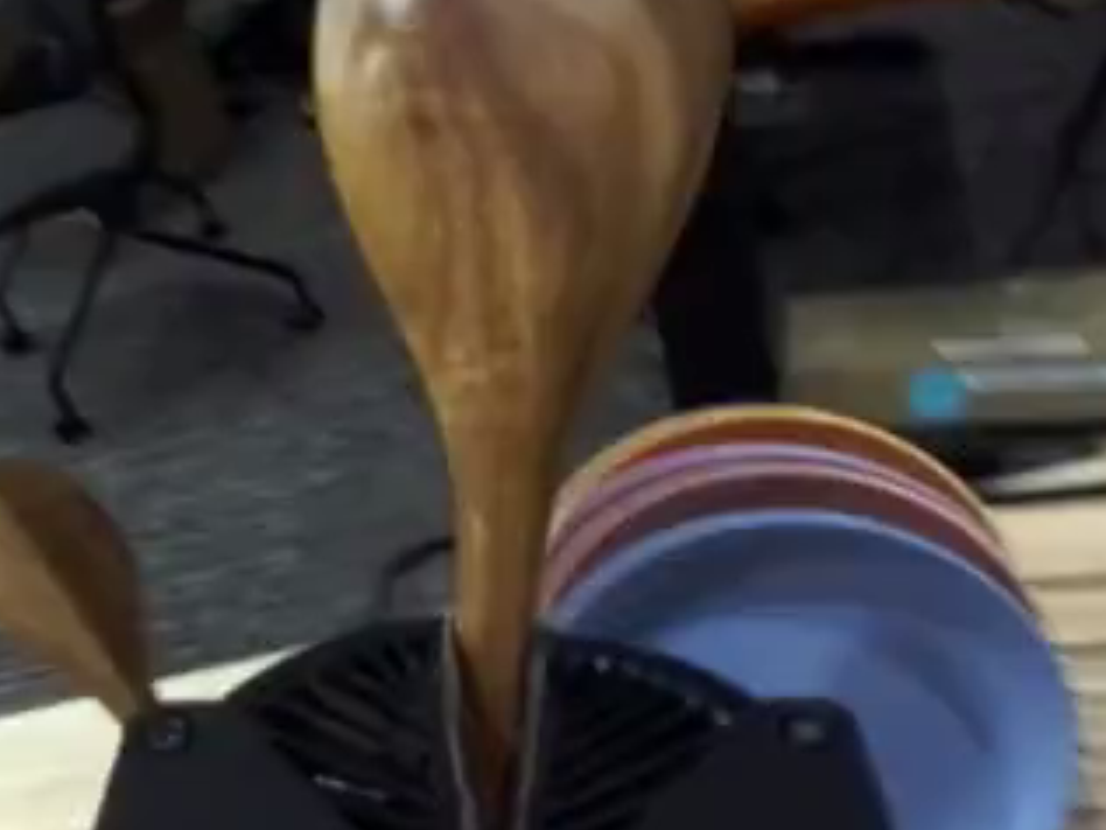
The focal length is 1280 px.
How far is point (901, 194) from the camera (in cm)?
238.7
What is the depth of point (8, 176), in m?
2.215
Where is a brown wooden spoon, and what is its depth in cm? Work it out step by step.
Location: (36, 544)
Opposite edges: (12, 634), (116, 530)
Span in the image = sqrt((116 - 12)^2 + (634 - 530)^2) = 147 px
Actual span: about 5.0 cm
Distance from the camera = focal length * actual span / span in the image = 1280 * 5.0 / 147 = 43.5 cm
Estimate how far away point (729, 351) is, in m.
1.727
